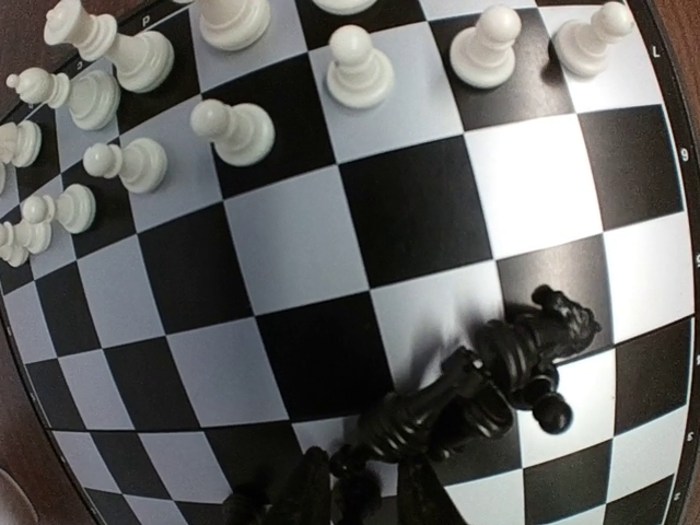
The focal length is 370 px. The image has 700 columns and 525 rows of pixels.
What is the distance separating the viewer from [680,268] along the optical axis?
8.0 cm

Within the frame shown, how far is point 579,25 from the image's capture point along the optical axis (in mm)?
66

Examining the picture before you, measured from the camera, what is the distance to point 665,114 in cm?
7.3

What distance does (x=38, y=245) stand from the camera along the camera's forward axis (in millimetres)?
97

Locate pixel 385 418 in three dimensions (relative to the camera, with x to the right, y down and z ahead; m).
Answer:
(0.006, 0.034, 0.082)

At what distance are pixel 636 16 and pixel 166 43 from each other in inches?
5.40

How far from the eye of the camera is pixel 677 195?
0.252 ft

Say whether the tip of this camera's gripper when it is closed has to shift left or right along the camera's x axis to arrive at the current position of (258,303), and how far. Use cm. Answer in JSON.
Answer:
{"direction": "left", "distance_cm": 2.8}

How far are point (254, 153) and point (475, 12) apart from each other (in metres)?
0.068

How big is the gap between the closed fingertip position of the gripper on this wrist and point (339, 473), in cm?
0.9

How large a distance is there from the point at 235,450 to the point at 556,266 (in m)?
0.107

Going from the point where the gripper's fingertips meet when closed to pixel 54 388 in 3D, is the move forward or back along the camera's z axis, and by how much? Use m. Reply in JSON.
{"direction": "forward", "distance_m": 0.019}

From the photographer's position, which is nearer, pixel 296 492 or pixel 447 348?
pixel 296 492

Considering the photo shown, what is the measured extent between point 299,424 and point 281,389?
0.012 meters

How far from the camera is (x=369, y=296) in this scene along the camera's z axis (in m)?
0.090

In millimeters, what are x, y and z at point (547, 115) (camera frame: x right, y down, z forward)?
(47, -40, 78)

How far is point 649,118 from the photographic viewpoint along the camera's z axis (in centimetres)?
7.4

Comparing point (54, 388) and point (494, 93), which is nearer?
point (494, 93)

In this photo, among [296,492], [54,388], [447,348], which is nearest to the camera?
[296,492]

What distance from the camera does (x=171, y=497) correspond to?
112 mm

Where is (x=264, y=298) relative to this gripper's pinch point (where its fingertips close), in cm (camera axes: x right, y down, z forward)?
(-2.6, -4.7, 0.0)

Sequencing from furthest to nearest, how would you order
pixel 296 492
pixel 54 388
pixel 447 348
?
pixel 54 388
pixel 447 348
pixel 296 492

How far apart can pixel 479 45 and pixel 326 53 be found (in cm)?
3.8

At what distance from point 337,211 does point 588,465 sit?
4.31 inches

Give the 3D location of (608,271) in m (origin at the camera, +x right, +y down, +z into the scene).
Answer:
(0.066, 0.000, 0.083)

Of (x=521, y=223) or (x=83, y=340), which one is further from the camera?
(x=83, y=340)

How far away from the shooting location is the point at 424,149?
0.083m
